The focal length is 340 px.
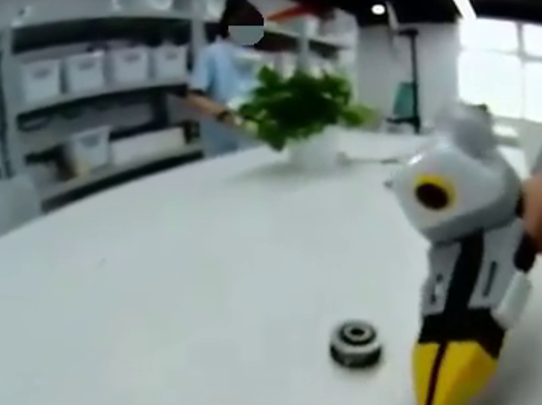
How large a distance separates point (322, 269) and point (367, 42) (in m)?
5.234

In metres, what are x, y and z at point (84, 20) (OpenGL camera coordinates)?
(-1.224, 1.276, -1.787)

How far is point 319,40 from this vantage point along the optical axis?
378.4 centimetres

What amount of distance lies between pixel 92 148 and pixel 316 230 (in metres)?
2.172

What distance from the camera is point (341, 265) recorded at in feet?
1.308

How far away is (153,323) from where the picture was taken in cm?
31.5

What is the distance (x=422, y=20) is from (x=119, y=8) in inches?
163.17

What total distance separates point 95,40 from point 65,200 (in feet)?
4.198

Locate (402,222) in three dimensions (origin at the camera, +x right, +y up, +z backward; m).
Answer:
(0.212, -0.027, -0.522)

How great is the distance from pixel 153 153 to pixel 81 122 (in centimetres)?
67.9

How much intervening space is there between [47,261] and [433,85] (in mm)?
5015

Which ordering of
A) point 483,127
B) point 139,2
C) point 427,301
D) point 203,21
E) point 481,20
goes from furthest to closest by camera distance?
point 481,20
point 203,21
point 139,2
point 427,301
point 483,127

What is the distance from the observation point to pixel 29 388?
0.224 meters

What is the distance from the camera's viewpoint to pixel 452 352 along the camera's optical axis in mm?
153

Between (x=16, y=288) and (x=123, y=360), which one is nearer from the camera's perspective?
(x=123, y=360)

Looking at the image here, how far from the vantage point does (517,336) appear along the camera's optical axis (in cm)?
23.2

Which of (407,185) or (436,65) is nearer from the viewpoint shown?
(407,185)

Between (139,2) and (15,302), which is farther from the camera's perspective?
(139,2)

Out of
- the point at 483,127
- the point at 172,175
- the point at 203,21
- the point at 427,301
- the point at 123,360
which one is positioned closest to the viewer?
the point at 483,127

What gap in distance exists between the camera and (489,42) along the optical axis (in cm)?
371.9

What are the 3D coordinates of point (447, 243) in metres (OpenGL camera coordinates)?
(0.127, -0.025, -0.222)

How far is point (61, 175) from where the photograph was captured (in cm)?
226.8

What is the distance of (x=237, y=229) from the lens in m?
0.554
